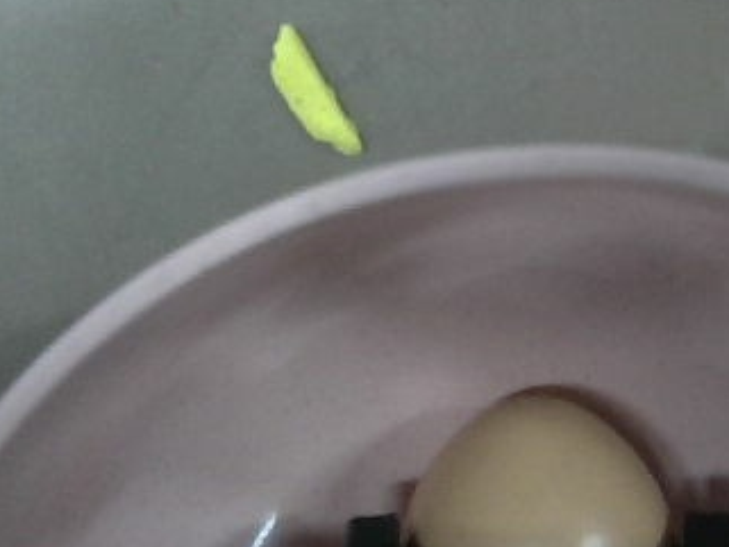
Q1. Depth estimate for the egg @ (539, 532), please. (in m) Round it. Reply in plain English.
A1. About 0.14 m.

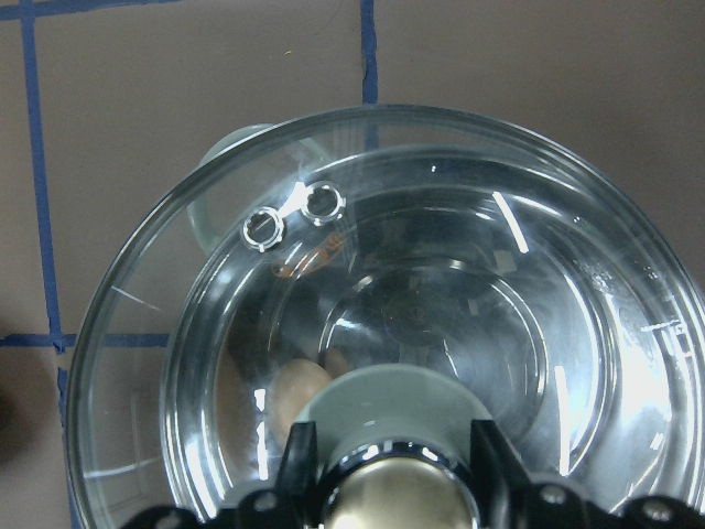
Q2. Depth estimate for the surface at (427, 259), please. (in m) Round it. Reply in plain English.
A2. About 0.23 m.

